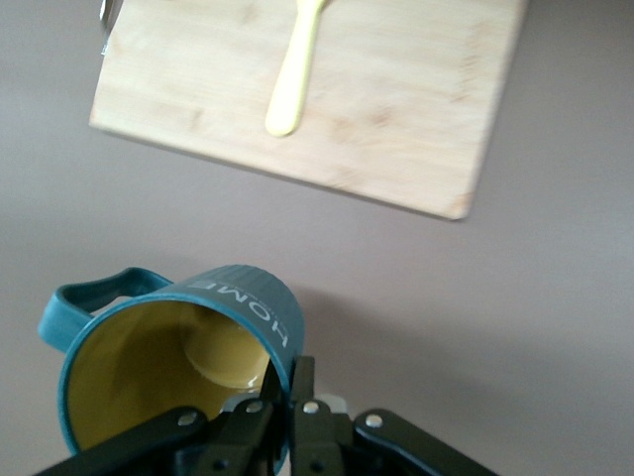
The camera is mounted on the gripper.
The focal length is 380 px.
range to point (401, 250) - 319 millimetres
real distance point (58, 57) to point (97, 308) - 308 millimetres
measured depth of point (509, 337) - 308 millimetres
point (100, 202) distance from lens - 353 millimetres
